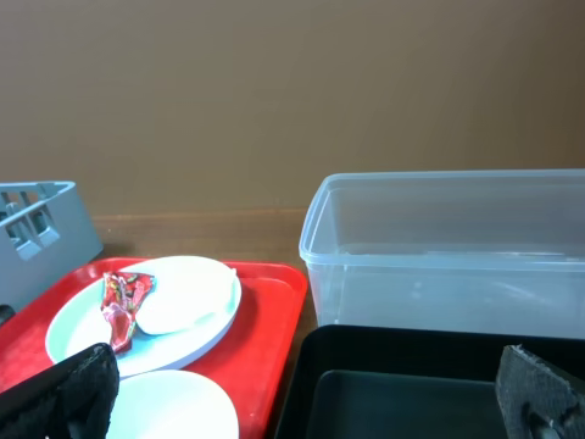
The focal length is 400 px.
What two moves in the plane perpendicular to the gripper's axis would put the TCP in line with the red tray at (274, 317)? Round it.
1 inch left, 7 inches down
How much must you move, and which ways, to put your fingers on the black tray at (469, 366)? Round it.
5 inches right, 6 inches down, 6 inches forward
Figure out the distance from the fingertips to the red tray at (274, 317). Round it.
Approximately 12 inches
